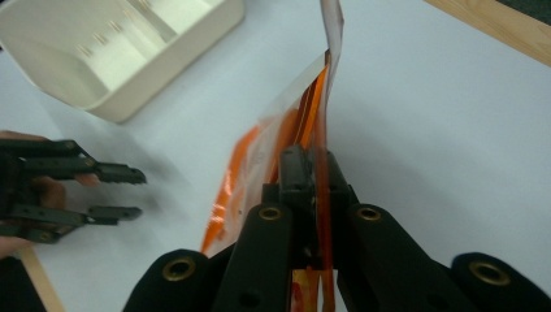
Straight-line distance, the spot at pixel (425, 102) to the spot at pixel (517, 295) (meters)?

Approximately 0.274 m.

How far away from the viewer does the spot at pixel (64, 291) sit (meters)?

Its depth is about 0.279 m.

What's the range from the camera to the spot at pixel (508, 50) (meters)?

I'd estimate 0.292 m.

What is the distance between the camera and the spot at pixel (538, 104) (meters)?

Somewhere near 0.269 m.

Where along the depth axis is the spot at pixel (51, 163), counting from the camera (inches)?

The camera is 9.1 in from the spot at pixel (51, 163).

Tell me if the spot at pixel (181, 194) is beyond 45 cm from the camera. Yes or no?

no

